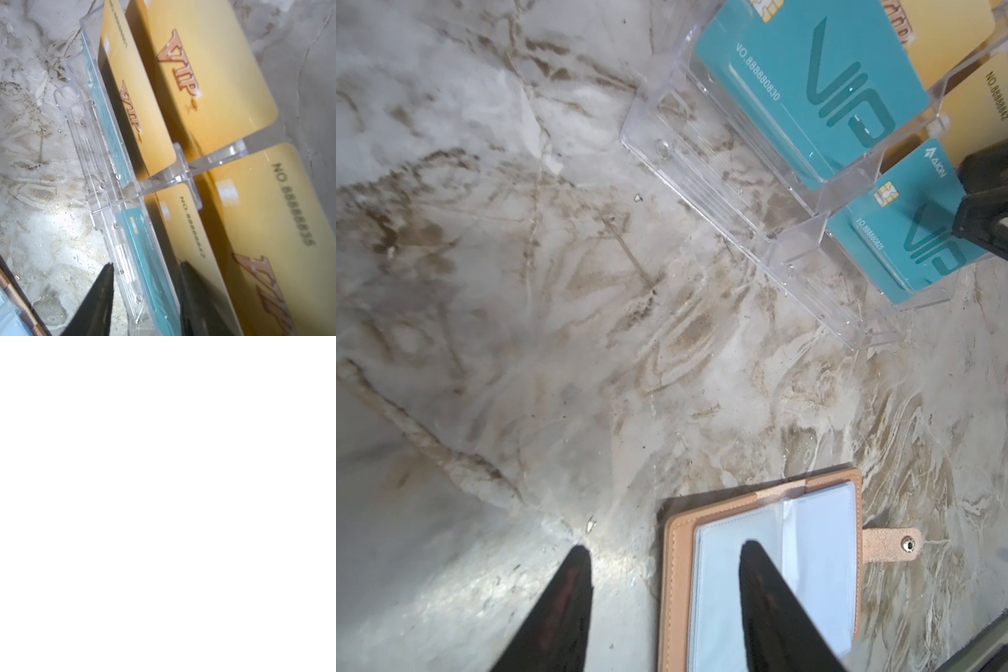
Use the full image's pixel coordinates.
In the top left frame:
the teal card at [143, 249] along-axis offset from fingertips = 21 mm.
